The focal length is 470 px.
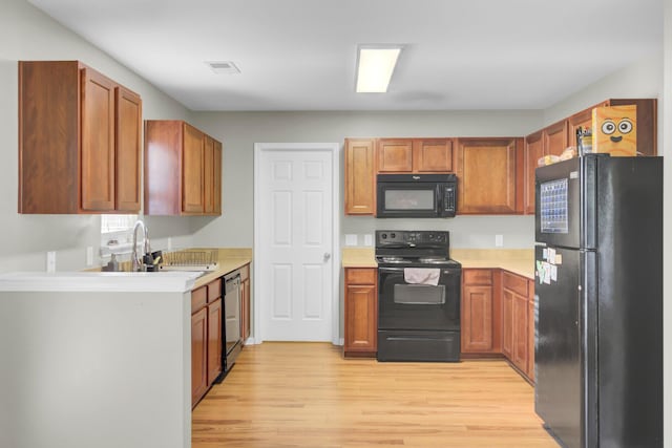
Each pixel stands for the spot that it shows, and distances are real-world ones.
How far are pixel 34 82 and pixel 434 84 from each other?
2829 millimetres

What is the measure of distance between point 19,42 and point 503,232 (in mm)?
4268

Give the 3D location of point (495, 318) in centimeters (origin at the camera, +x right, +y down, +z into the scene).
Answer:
(146, 86, 434)

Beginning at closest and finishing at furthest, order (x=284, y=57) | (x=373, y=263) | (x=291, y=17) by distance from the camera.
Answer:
(x=291, y=17) → (x=284, y=57) → (x=373, y=263)

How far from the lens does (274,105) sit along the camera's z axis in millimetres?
4656

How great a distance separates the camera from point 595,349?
7.95 ft

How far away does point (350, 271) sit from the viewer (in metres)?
4.38

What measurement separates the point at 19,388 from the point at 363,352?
2.83 meters

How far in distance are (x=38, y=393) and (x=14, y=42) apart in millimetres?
1714

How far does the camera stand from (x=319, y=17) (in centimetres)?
264

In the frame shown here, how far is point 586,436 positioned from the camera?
2.43 metres

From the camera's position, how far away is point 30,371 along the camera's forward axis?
2.18 meters

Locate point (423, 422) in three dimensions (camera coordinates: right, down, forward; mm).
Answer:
(564, 1278, 3057)

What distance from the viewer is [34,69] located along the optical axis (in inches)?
93.5

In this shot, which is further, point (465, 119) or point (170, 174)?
point (465, 119)

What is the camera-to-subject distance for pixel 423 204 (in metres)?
4.59

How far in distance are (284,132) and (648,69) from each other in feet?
10.4

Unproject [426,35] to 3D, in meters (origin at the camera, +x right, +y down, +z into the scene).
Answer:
(0.55, -1.15, 2.88)

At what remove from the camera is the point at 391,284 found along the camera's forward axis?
170 inches

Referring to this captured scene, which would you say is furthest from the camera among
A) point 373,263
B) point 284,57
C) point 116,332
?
point 373,263

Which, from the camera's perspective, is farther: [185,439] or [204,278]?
[204,278]

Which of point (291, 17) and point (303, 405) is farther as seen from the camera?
point (303, 405)

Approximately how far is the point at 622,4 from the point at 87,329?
10.2ft
